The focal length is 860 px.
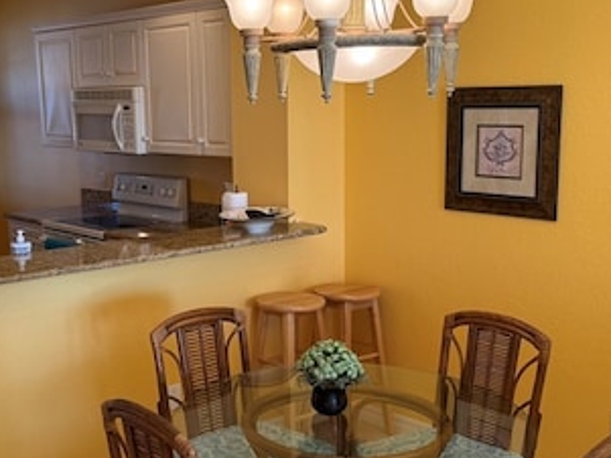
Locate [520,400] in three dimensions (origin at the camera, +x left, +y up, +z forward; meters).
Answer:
(-0.90, -0.73, 3.75)

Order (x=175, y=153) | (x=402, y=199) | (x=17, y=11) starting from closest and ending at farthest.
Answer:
1. (x=402, y=199)
2. (x=175, y=153)
3. (x=17, y=11)

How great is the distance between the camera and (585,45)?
134 inches

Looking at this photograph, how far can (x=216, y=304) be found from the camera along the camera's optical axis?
3.92 m

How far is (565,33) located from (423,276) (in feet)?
4.09

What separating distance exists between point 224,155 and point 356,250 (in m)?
0.85

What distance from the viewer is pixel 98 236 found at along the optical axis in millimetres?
5102

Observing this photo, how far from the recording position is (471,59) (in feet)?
12.3

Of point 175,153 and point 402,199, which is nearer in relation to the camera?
point 402,199

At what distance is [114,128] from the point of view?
502 cm

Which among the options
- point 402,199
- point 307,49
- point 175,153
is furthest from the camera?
point 175,153

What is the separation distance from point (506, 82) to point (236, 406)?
5.90 ft

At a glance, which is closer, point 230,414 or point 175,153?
point 230,414

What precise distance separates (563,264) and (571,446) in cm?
77

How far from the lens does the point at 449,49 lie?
7.77 ft

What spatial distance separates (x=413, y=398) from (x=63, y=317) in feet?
4.73

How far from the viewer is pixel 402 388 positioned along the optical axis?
292 centimetres

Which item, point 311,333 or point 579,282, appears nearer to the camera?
point 579,282

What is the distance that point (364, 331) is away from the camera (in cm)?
431

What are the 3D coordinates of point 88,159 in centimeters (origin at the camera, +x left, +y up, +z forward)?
(153, 49, 598)

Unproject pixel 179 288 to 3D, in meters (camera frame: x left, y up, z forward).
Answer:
(0.56, -0.26, 3.76)

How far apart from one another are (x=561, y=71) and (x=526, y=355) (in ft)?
3.87

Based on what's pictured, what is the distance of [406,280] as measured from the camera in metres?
4.17
